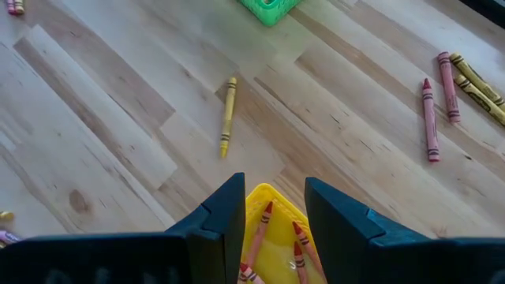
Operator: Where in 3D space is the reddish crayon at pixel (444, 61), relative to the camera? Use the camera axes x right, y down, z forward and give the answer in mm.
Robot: 206, -89, 279
